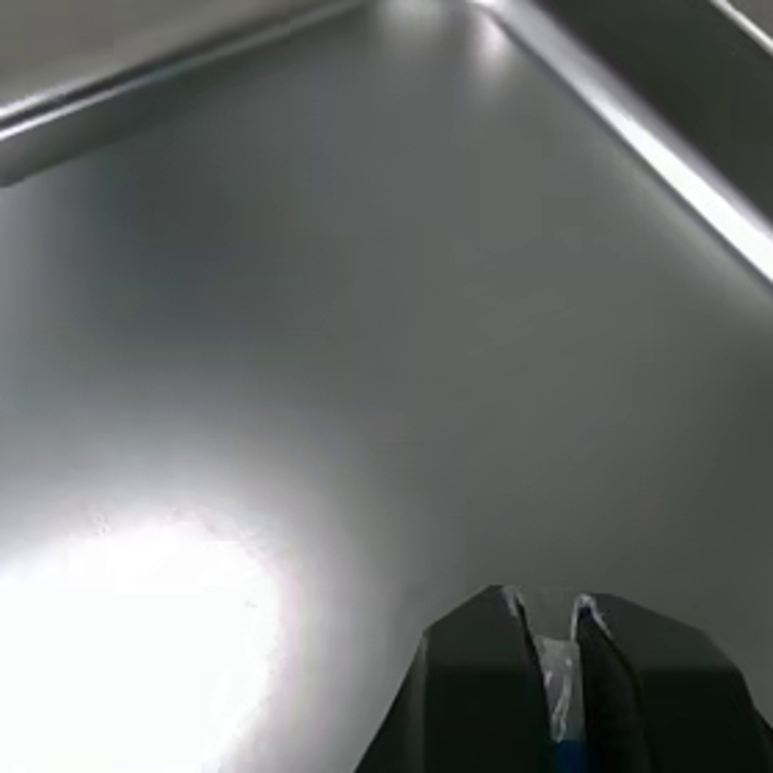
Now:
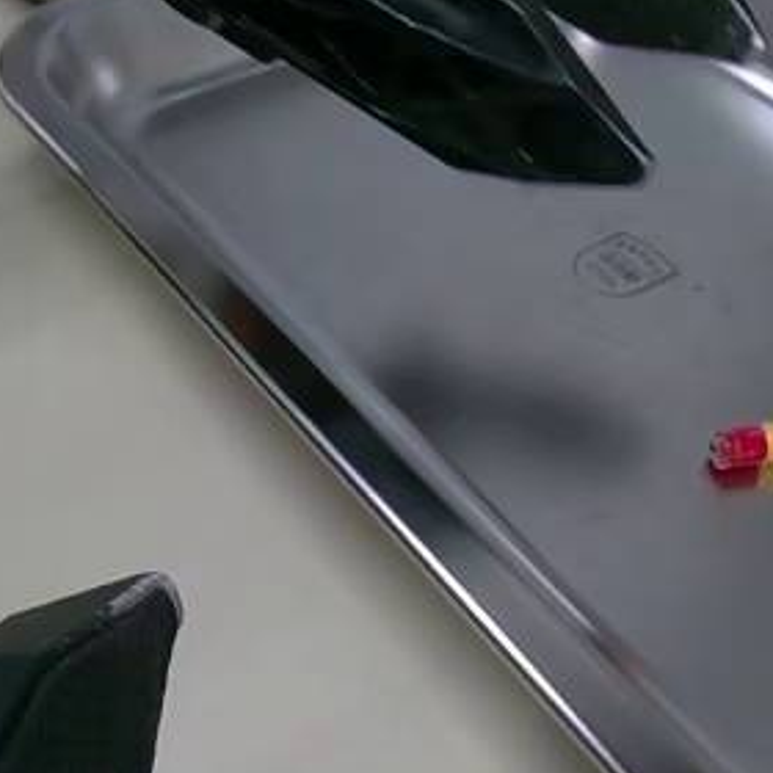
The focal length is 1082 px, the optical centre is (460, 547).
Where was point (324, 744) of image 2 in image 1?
out of view
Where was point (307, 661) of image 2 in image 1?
out of view
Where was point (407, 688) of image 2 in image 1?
out of view
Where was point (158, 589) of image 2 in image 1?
on the gripper
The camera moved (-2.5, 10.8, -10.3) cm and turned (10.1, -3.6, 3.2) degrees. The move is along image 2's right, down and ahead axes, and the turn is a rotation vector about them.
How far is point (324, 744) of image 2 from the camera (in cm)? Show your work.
Same point in image 1: out of view, so can't triangulate
Depth ≈ 17.6 cm
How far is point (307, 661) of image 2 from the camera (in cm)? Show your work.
Same point in image 1: out of view, so can't triangulate
Depth ≈ 18.6 cm
